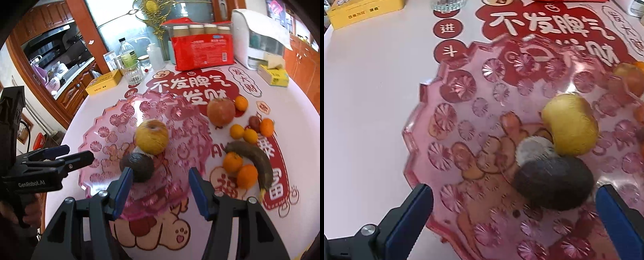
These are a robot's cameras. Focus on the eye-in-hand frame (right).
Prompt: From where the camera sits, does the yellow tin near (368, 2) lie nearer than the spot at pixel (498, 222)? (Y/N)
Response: N

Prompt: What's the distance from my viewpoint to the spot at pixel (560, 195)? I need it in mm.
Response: Approximately 179 mm

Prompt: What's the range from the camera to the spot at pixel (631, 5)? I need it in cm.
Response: Approximately 42.7 cm

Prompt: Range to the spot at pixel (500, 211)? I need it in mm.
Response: Approximately 200 mm

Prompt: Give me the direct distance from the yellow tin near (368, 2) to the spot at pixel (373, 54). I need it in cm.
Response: Approximately 14.7 cm

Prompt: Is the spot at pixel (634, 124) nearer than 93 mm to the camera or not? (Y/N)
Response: N

